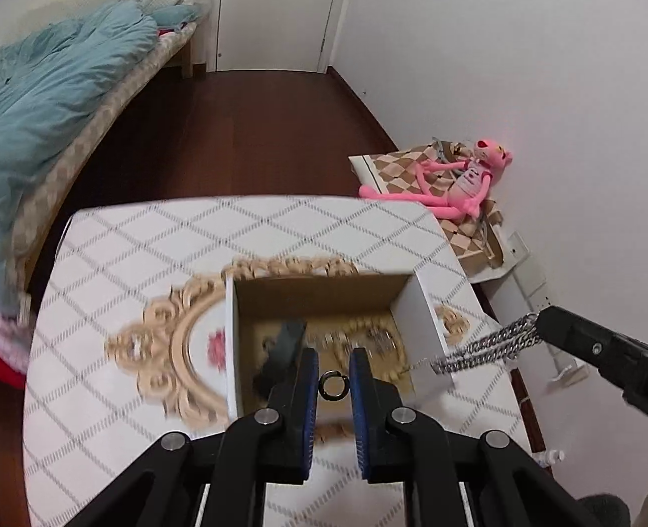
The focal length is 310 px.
the point at x=317, y=434 depth (cm) ... 25.0
the point at x=83, y=394 / the point at x=317, y=434 distance (cm) ... 24.1
deeper of the point at x=83, y=394 and the point at x=112, y=296 ... point at x=112, y=296
distance from camera to the point at x=401, y=65 (cm) ... 119.8
sensor-to-point at x=140, y=207 distance (cm) ... 37.6
depth at the point at x=429, y=374 (cm) ... 26.6
